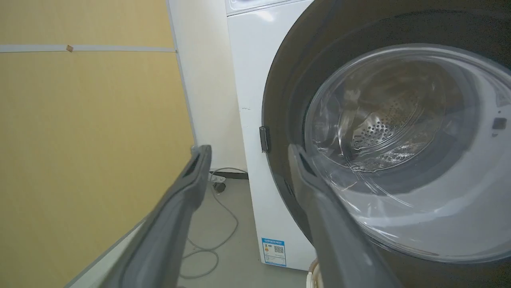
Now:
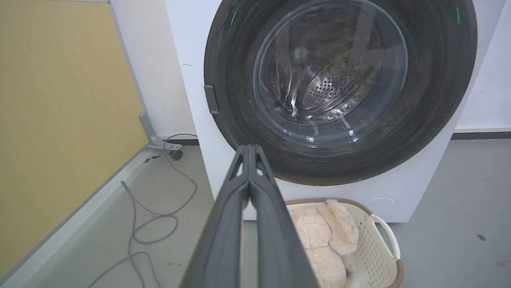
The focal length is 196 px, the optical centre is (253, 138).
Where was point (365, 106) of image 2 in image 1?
[430, 152]
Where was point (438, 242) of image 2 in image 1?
out of view
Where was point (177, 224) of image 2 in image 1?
[217, 261]
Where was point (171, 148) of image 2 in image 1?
[216, 180]
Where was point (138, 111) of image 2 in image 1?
[189, 143]
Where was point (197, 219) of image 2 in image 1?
[237, 258]
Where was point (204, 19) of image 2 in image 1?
[264, 70]
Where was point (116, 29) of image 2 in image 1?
[180, 73]
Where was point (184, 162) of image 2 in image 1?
[227, 195]
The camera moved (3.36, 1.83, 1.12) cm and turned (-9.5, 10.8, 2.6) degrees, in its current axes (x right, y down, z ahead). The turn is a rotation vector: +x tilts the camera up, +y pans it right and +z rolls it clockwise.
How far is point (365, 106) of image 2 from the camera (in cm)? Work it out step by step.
In image 1: (430, 152)
Lens distortion: too large to triangulate
Depth ≈ 45.6 cm
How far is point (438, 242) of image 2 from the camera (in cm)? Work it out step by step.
In image 1: out of view, so can't triangulate
Depth ≈ 55.8 cm
